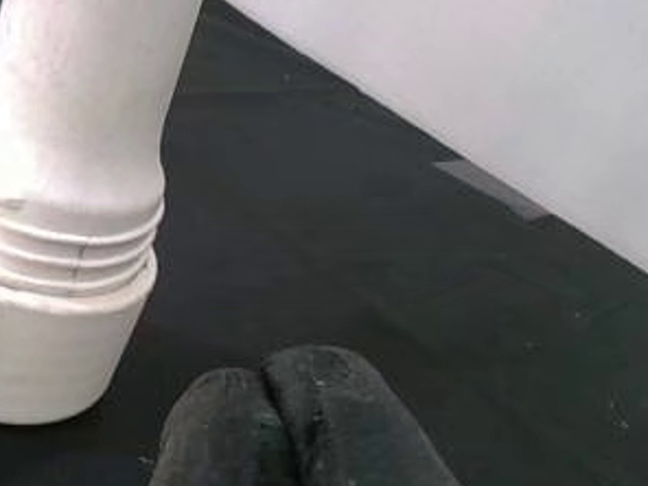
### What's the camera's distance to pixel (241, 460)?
Roughly 7.4 centimetres.

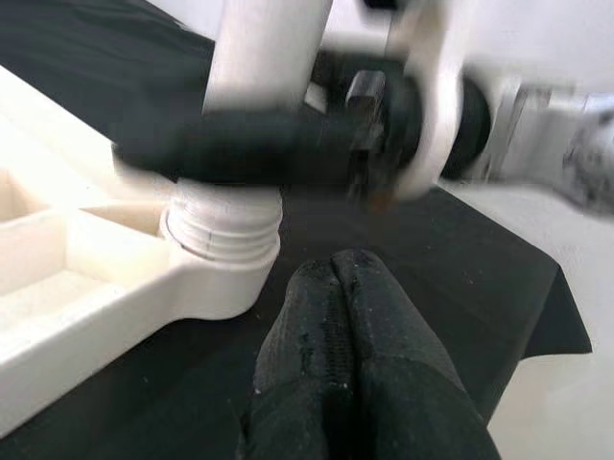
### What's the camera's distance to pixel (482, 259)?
Roughly 42.5 centimetres.

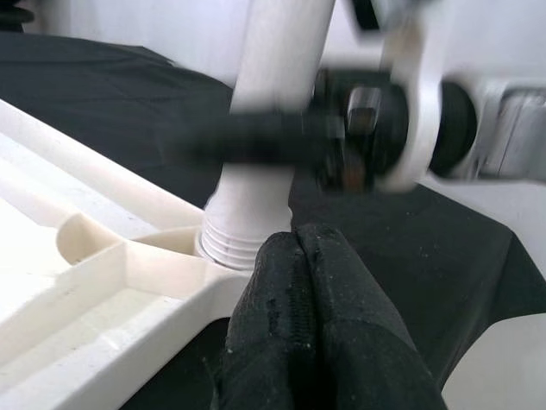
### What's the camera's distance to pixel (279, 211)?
Roughly 21.1 centimetres.

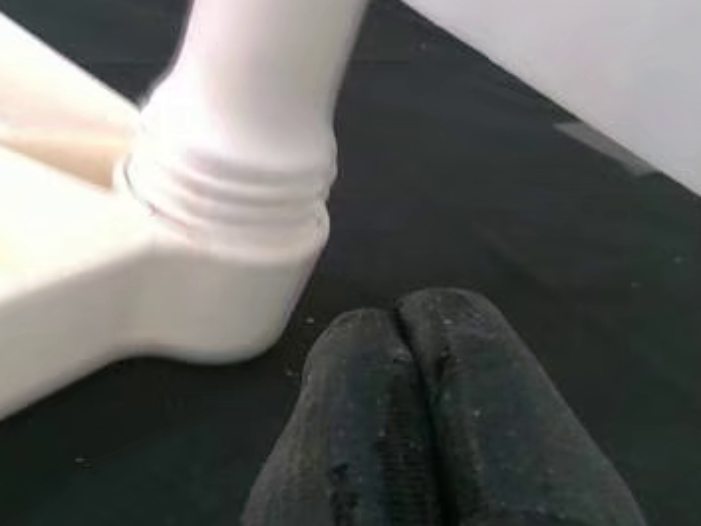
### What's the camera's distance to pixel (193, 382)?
Roughly 25.0 centimetres.

